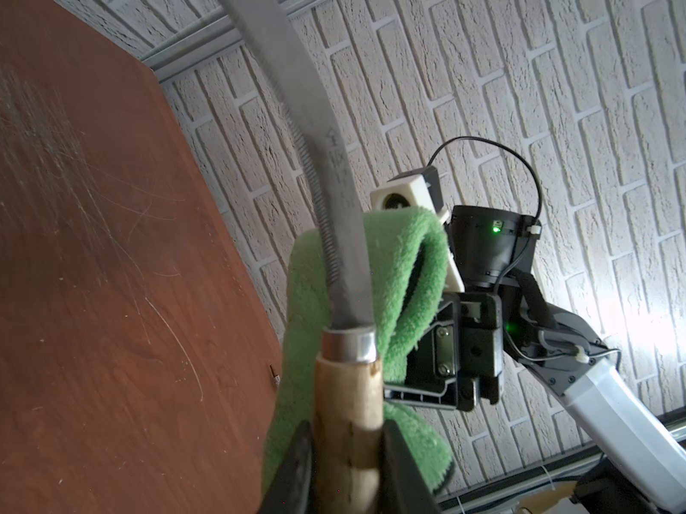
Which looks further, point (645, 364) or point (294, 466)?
point (645, 364)

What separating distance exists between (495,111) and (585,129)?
0.165m

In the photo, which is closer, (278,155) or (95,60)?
(95,60)

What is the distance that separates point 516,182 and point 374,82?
0.308 meters

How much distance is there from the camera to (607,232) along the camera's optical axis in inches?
21.33

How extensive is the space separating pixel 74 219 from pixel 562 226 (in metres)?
0.708

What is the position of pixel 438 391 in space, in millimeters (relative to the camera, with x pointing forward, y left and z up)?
(163, -55, -73)

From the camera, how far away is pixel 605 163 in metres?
0.521

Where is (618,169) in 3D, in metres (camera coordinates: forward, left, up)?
(0.523, -0.506, 0.150)

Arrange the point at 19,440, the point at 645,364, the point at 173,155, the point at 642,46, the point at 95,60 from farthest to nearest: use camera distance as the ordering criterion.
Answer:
the point at 645,364 → the point at 642,46 → the point at 173,155 → the point at 95,60 → the point at 19,440

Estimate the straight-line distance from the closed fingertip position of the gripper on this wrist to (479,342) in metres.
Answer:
0.114

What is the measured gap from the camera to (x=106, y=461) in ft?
0.643

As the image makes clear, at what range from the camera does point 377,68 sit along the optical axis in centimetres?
51.0

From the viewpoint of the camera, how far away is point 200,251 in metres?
0.406

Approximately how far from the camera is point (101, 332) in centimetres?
23.0

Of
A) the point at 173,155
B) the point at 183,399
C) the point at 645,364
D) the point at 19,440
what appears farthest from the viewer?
the point at 645,364

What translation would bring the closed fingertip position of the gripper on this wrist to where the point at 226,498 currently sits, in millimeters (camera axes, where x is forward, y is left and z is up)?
(185, 116, -169)

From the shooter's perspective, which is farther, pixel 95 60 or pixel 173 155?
pixel 173 155

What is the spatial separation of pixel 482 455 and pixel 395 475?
0.741m

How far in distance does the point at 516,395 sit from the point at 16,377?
74.2 centimetres

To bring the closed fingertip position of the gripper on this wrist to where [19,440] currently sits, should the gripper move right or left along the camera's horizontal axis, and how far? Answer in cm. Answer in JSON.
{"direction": "left", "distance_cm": 18.2}

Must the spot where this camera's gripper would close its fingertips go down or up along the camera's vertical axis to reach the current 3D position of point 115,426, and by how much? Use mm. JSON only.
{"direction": "down", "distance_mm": 63}

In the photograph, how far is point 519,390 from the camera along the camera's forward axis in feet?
1.972

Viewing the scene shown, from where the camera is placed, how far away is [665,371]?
58.8 cm

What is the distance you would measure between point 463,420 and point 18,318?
70.5 centimetres

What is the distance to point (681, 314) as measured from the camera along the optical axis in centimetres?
56.4

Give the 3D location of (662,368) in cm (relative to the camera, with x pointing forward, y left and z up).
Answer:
(58.7, -67.3, -21.8)
